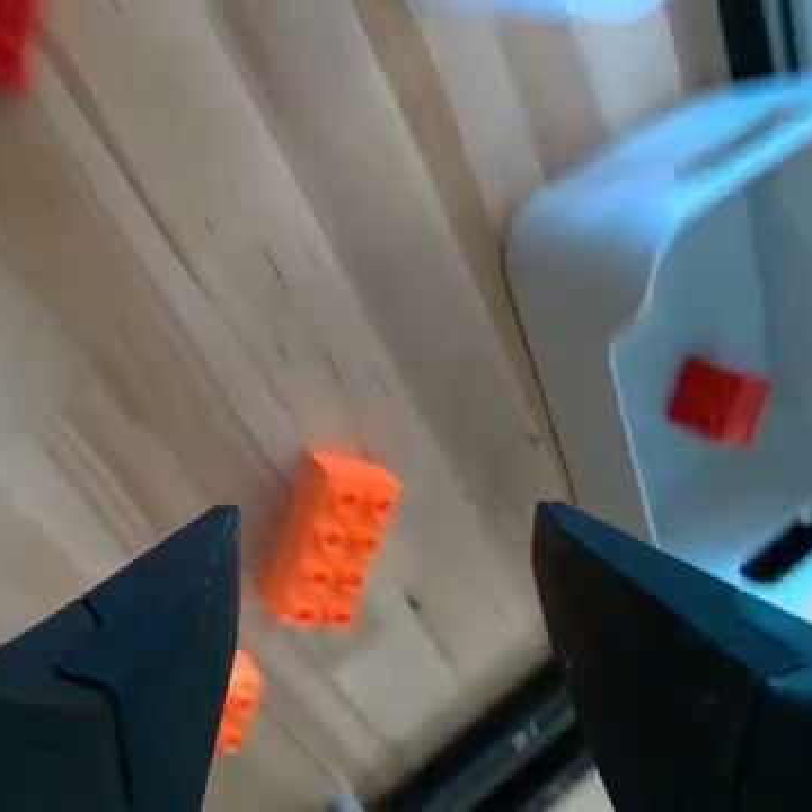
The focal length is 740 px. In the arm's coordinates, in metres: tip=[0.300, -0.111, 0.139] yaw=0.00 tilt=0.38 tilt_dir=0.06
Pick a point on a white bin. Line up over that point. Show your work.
White bin: pixel (747, 240)
Going straight down, the gripper lands at: (191, 324)
Offset right in the picture ≈ 0.258 m
Offset up in the picture ≈ 0.016 m
Picture right, in the arm's axes = (cos(yaw), sin(yaw)) = (cos(0.00), sin(0.00)) = (1.000, 0.000)
Picture up, in the arm's axes = (-sin(yaw), cos(yaw)) = (0.000, 1.000)
Move = offset right × picture right + offset up × picture up = 0.258 × (1.000, 0.000) + 0.016 × (0.000, 1.000) = (0.258, 0.016) m
New position = tip + move = (0.300, -0.111) + (0.258, 0.016) = (0.558, -0.095) m
Length of the move = √(0.258² + 0.016²) = 0.258 m
Lined up before moving (within 0.02 m)? 0.258 ≥ 0.02, so no
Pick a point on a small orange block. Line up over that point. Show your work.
Small orange block: pixel (316, 576)
Going straight down, the gripper lands at: (191, 324)
Offset right in the picture ≈ 0.037 m
Offset up in the picture ≈ -0.094 m
Picture right, in the arm's axes = (cos(yaw), sin(yaw)) = (cos(0.00), sin(0.00)) = (1.000, 0.000)
Picture up, in the arm's axes = (-sin(yaw), cos(yaw)) = (0.000, 1.000)
Move = offset right × picture right + offset up × picture up = 0.037 × (1.000, 0.000) + (-0.094) × (0.000, 1.000) = (0.037, -0.094) m
New position = tip + move = (0.300, -0.111) + (0.037, -0.094) = (0.337, -0.205) m
Length of the move = √(0.037² + (-0.094)²) = 0.101 m
Lined up before moving (within 0.02 m)? 0.101 ≥ 0.02, so no
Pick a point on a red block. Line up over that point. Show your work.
Red block: pixel (716, 404)
Going straight down, the gripper lands at: (191, 324)
Offset right in the picture ≈ 0.240 m
Offset up in the picture ≈ -0.057 m
Picture right, in the arm's axes = (cos(yaw), sin(yaw)) = (cos(0.00), sin(0.00)) = (1.000, 0.000)
Picture up, in the arm's axes = (-sin(yaw), cos(yaw)) = (0.000, 1.000)
Move = offset right × picture right + offset up × picture up = 0.240 × (1.000, 0.000) + (-0.057) × (0.000, 1.000) = (0.240, -0.057) m
New position = tip + move = (0.300, -0.111) + (0.240, -0.057) = (0.540, -0.168) m
Length of the move = √(0.240² + (-0.057)²) = 0.247 m
Lined up before moving (within 0.02 m)? 0.247 ≥ 0.02, so no
